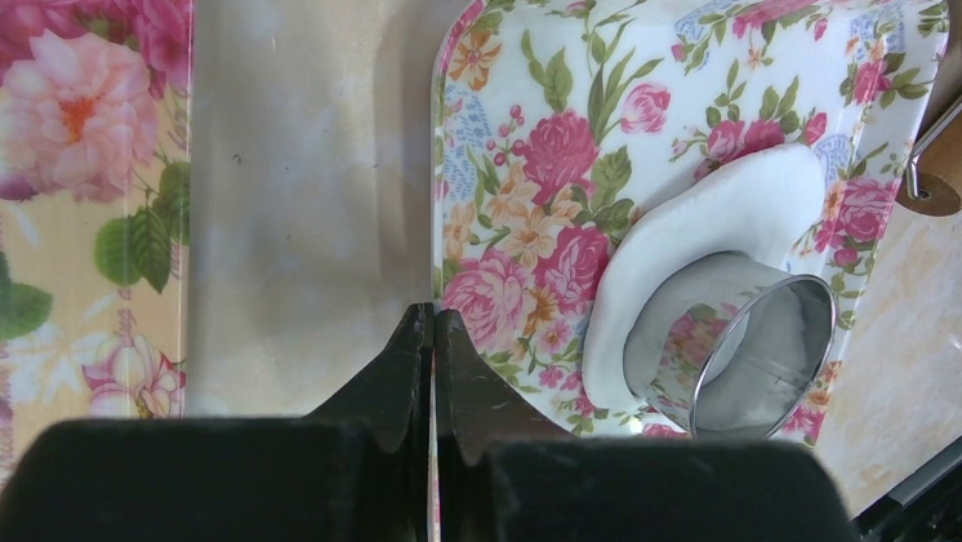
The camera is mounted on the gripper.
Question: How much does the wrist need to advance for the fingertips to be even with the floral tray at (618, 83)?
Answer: Roughly 6.1 cm.

